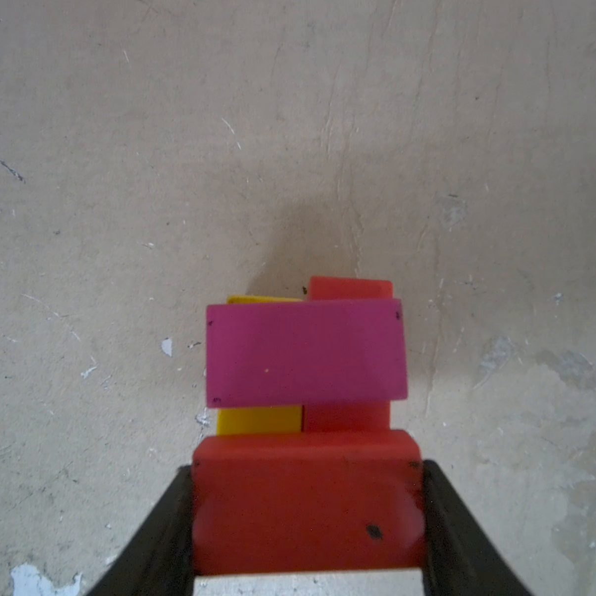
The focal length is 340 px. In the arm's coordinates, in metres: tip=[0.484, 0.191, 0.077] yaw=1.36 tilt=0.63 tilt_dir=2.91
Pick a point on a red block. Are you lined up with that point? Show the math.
Red block: pixel (306, 515)
Where the gripper would land if it went straight down: (296, 487)
Gap right in the image ≈ 0.002 m
Gap up in the image ≈ -0.001 m
Image right, in the arm's axes = (cos(yaw), sin(yaw)) = (cos(1.36), sin(1.36)) = (0.209, 0.978)
Image up, in the arm's axes = (-sin(yaw), cos(yaw)) = (-0.978, 0.209)
Move = gap right × image right + gap up × image up = 0.002 × (0.209, 0.978) + (-0.001) × (-0.978, 0.209) = (0.001, 0.002) m
New position = tip + move = (0.484, 0.191) + (0.001, 0.002) = (0.485, 0.193) m
Length of the move = √(0.001² + 0.002²) = 0.002 m
Lined up (within 0.02 m)? 0.002 < 0.02, so yes
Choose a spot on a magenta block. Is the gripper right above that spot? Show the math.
Magenta block: pixel (306, 353)
Where the gripper would land if it went straight down: (296, 487)
Gap right in the image ≈ 0.003 m
Gap up in the image ≈ 0.034 m
Image right, in the arm's axes = (cos(yaw), sin(yaw)) = (cos(1.36), sin(1.36)) = (0.209, 0.978)
Image up, in the arm's axes = (-sin(yaw), cos(yaw)) = (-0.978, 0.209)
Move = gap right × image right + gap up × image up = 0.003 × (0.209, 0.978) + 0.034 × (-0.978, 0.209) = (-0.033, 0.010) m
New position = tip + move = (0.484, 0.191) + (-0.033, 0.010) = (0.451, 0.201) m
Length of the move = √((-0.033)² + 0.010²) = 0.034 m
Lined up (within 0.02 m)? 0.034 ≥ 0.02, so no
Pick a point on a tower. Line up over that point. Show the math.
Tower: pixel (346, 416)
Where the gripper would land if it went straight down: (296, 487)
Gap right in the image ≈ 0.015 m
Gap up in the image ≈ 0.017 m
Image right, in the arm's axes = (cos(yaw), sin(yaw)) = (cos(1.36), sin(1.36)) = (0.209, 0.978)
Image up, in the arm's axes = (-sin(yaw), cos(yaw)) = (-0.978, 0.209)
Move = gap right × image right + gap up × image up = 0.015 × (0.209, 0.978) + 0.017 × (-0.978, 0.209) = (-0.013, 0.018) m
New position = tip + move = (0.484, 0.191) + (-0.013, 0.018) = (0.471, 0.209) m
Length of the move = √((-0.013)² + 0.018²) = 0.022 m
Lined up before moving (within 0.02 m)? 0.022 ≥ 0.02, so no
